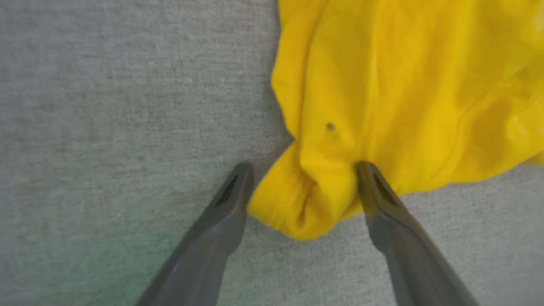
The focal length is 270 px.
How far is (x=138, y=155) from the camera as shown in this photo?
3.59 inches

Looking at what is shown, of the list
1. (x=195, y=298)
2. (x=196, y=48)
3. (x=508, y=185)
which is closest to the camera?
(x=195, y=298)

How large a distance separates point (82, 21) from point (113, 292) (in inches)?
3.49

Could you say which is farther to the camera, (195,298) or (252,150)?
(252,150)

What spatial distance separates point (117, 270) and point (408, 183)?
110 millimetres

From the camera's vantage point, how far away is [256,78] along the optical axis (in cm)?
9.6

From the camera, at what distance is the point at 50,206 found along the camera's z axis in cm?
8.8

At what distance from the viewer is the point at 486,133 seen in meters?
0.11

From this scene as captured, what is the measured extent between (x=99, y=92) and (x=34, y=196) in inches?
1.49

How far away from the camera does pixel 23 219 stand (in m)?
0.09

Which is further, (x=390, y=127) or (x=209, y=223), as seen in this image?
(x=390, y=127)

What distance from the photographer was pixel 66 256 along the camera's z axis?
0.294 ft

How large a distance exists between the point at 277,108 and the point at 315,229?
0.04 metres

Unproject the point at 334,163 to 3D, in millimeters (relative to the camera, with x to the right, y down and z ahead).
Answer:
(23, 4, 95)

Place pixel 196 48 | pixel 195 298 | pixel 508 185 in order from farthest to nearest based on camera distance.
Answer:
pixel 508 185 > pixel 196 48 > pixel 195 298

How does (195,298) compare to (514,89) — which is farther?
(514,89)

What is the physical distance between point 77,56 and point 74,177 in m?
0.04

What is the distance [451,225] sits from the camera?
12.5 cm

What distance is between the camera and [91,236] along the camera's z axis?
9.1 cm

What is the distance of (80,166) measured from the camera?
0.290 feet

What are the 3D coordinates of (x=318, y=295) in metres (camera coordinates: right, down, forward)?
(0.020, 0.060, 0.111)

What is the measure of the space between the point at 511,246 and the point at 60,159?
0.702 feet

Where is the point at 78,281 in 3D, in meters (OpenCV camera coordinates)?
(-0.064, 0.042, 0.091)
